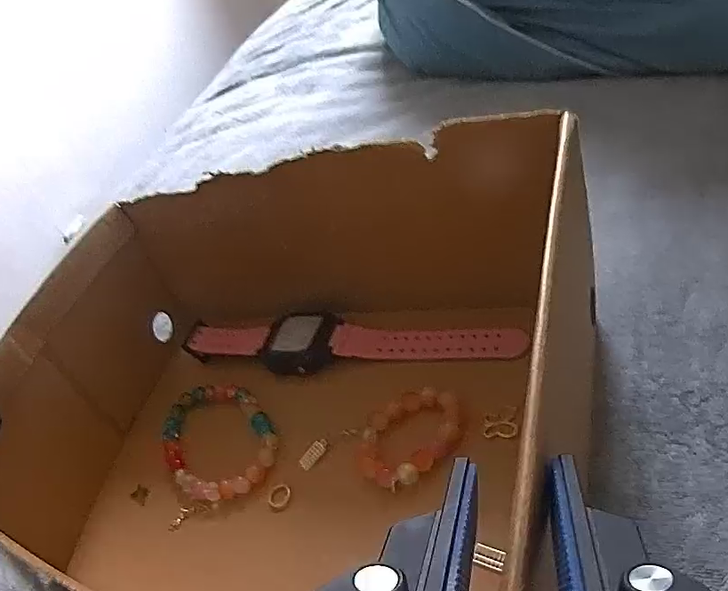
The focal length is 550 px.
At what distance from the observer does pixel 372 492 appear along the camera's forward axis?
0.778 feet

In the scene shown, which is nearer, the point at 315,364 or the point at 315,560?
the point at 315,560

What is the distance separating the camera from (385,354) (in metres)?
0.294

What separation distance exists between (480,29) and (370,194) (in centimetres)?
32.7

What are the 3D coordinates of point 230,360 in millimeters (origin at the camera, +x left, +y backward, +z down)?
(88, -348, 40)

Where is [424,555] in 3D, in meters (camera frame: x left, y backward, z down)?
(-0.009, -0.086, 0.044)

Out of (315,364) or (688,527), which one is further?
(315,364)

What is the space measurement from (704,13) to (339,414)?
451 millimetres

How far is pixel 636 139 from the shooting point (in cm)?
37.1

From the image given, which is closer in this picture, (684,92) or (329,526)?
(329,526)

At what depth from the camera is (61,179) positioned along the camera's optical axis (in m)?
1.345

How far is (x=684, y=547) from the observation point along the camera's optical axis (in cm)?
16.0

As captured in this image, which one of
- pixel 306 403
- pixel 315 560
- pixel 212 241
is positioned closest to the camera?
pixel 315 560

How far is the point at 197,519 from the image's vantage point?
0.264m

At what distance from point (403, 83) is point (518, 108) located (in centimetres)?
18.9

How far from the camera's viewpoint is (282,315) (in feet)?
1.135

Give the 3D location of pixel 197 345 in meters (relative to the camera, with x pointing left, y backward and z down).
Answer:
(0.113, -0.356, 0.031)

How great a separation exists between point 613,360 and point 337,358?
0.151m

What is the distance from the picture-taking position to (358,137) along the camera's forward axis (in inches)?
21.40

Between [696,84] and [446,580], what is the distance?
497 mm

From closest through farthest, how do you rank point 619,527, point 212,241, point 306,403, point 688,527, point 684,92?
point 619,527 → point 688,527 → point 306,403 → point 212,241 → point 684,92

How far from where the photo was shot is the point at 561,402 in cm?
14.1

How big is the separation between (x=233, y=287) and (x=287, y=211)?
3.05 inches
